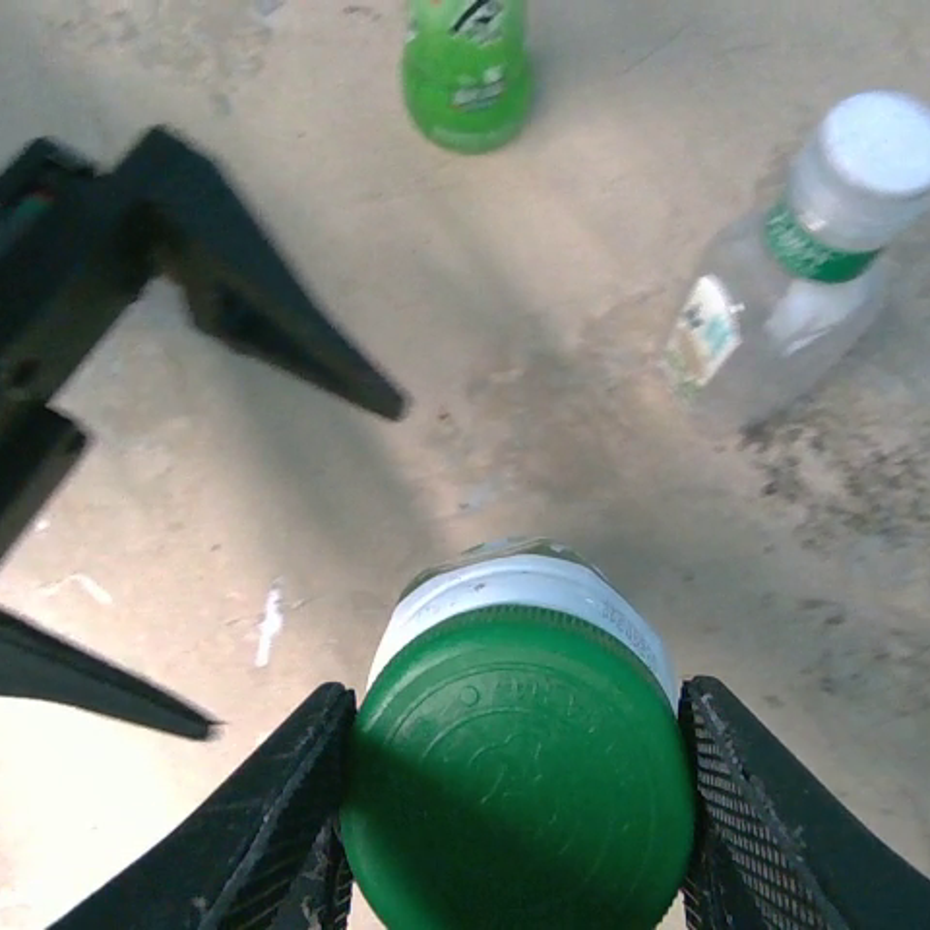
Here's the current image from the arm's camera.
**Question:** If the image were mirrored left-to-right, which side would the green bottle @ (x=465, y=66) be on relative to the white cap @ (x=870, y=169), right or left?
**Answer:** right

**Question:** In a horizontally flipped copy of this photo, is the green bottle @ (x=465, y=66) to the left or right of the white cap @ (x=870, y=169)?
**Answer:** right

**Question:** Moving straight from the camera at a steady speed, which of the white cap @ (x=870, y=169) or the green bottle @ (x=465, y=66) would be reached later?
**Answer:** the green bottle

